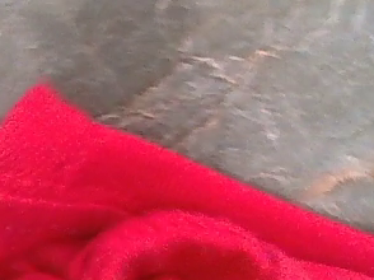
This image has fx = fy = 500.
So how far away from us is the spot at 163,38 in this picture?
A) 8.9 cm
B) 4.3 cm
A)
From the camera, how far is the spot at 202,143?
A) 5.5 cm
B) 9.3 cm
B)
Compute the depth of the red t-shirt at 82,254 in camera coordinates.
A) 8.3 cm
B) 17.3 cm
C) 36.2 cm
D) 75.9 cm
A)
